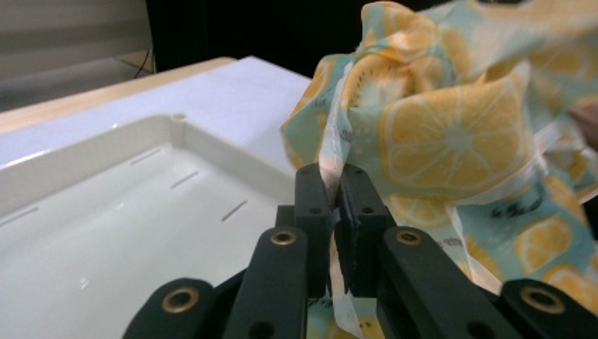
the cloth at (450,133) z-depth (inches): 4.6
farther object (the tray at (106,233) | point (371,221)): tray at (106,233)
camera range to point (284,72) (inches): 23.0
